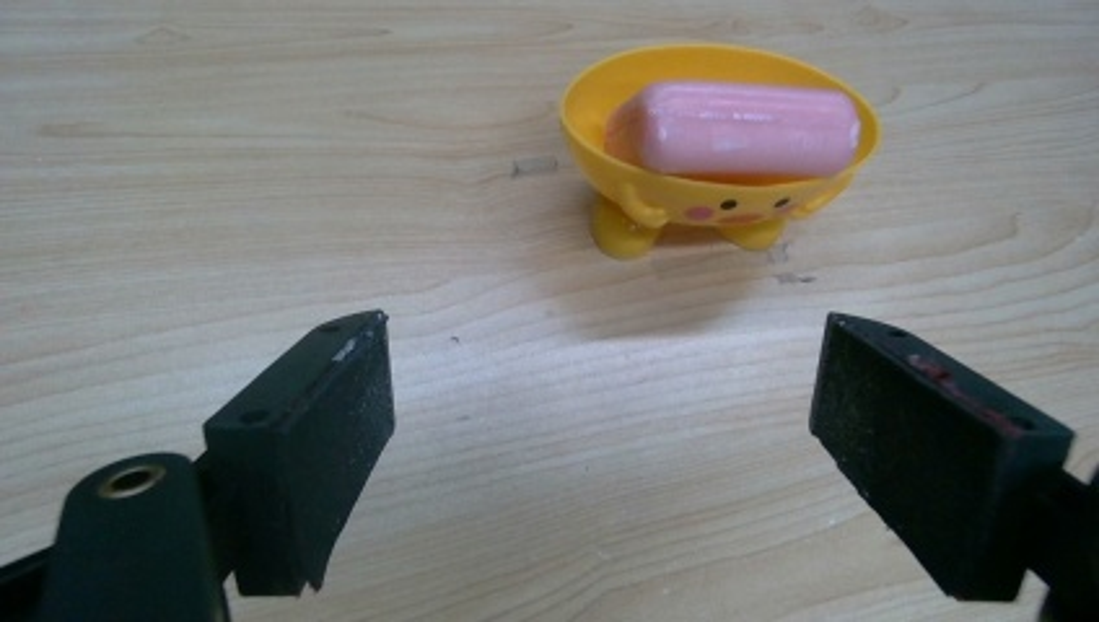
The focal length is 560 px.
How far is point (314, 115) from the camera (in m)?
0.252
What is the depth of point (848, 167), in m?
0.199
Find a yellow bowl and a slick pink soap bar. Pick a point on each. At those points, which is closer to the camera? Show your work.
Yellow bowl: pixel (646, 200), depth ~ 19.8 cm
Slick pink soap bar: pixel (693, 128), depth ~ 17.6 cm
Depths: 17.6 < 19.8
Answer: slick pink soap bar
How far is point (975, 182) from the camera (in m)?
0.297
